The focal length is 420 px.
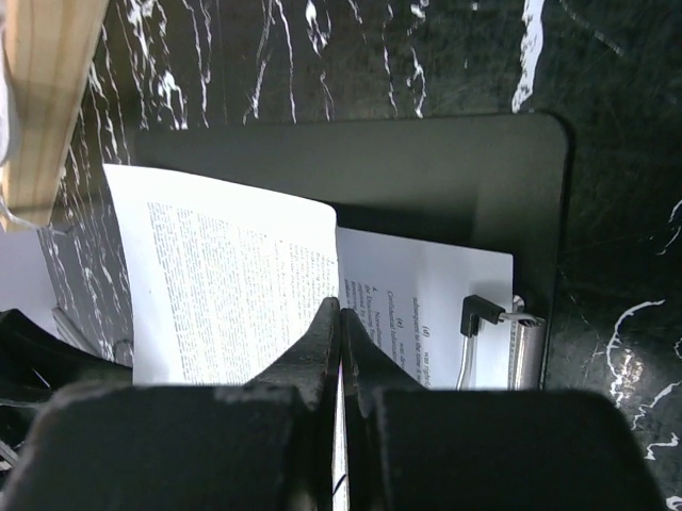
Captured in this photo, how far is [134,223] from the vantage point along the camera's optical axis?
1.122 ft

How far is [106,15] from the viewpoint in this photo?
0.29 metres

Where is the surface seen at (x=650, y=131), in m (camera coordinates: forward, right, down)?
(0.106, 0.079, -0.033)

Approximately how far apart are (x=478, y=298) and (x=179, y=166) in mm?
222

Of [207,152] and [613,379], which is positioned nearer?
[613,379]

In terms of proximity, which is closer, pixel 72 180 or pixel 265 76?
pixel 265 76

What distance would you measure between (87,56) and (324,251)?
27.7 cm

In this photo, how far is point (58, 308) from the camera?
778mm

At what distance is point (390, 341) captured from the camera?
0.19 meters

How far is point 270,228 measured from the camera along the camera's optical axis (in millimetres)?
230

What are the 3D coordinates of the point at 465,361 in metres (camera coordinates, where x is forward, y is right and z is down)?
(0.163, 0.047, 0.040)

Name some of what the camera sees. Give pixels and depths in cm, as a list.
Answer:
- folder (448,170): 14.8 cm

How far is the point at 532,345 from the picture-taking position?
5.68 inches

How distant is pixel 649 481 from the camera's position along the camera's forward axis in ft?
0.10

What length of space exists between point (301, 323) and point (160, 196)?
0.15 m

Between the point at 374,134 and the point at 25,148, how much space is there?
0.41m

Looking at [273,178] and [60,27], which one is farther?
[60,27]

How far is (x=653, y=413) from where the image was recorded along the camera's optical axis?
0.12 m
